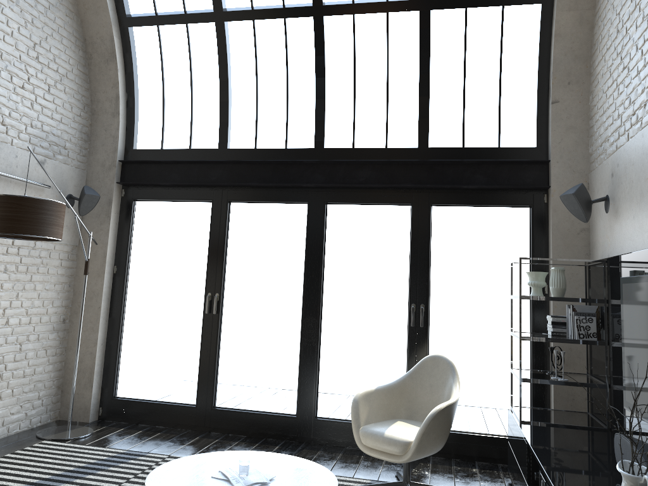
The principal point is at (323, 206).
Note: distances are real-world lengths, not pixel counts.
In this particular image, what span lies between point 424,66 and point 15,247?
13.3 feet

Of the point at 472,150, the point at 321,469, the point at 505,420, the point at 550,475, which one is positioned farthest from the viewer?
the point at 505,420

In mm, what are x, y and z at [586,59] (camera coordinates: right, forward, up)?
(2295, 4888, 1287)

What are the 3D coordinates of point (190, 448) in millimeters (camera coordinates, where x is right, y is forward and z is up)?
(-1149, 4806, -2075)

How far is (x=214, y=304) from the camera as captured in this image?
5.48 metres

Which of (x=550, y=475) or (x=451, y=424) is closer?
(x=550, y=475)

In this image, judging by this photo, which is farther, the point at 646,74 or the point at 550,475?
the point at 646,74

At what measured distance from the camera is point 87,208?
18.2 ft

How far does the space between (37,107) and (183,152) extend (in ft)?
4.59

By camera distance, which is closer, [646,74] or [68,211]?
[646,74]

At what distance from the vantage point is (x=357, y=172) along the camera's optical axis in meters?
5.39

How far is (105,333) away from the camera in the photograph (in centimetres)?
571

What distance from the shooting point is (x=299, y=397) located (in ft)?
17.1

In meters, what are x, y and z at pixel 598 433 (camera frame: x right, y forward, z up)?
(1.81, 3.69, -1.50)

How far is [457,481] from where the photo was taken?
14.1 ft

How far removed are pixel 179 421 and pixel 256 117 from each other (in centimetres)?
309

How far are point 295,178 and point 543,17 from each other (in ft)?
8.85

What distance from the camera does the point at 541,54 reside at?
200 inches

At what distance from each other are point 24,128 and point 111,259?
1.55 m

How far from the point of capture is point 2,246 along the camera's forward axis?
15.8 feet

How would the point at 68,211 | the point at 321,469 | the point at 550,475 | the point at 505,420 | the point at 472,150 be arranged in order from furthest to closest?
the point at 505,420 → the point at 68,211 → the point at 472,150 → the point at 321,469 → the point at 550,475

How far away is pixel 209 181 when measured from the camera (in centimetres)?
570

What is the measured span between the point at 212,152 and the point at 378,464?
3.33 meters
